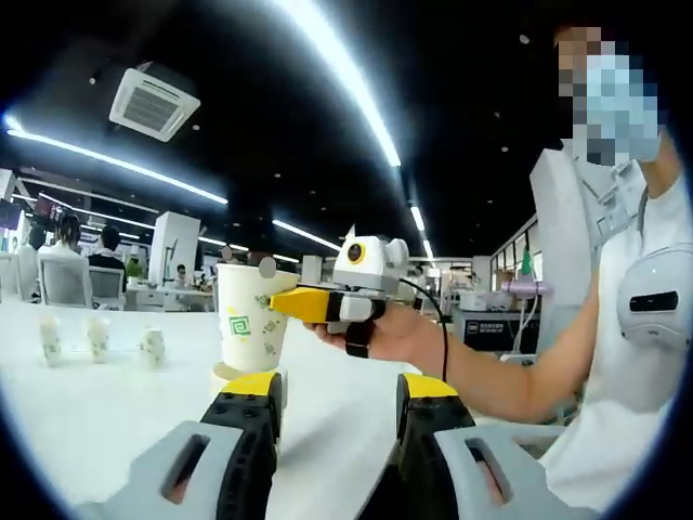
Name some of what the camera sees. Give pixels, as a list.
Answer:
- white table (97, 401)

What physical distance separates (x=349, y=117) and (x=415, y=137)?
2.650 ft

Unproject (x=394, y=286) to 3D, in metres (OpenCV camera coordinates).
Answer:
(0.062, 0.019, 0.280)

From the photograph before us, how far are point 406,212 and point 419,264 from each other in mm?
1518

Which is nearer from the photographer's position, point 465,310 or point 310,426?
point 310,426

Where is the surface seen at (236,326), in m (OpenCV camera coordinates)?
(-0.082, 0.042, 0.157)

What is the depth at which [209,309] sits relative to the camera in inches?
114.06

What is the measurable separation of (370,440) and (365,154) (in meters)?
3.108

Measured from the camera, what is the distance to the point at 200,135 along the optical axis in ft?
7.362

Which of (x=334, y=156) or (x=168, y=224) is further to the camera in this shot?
(x=168, y=224)

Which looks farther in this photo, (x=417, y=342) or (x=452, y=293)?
(x=452, y=293)

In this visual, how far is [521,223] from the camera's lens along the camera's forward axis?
12.736 ft

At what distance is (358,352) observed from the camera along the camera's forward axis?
0.947 feet

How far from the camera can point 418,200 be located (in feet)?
12.682

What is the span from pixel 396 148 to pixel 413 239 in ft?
10.848

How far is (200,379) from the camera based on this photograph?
335mm

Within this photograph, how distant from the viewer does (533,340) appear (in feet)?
6.573

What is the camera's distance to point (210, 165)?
2953 mm
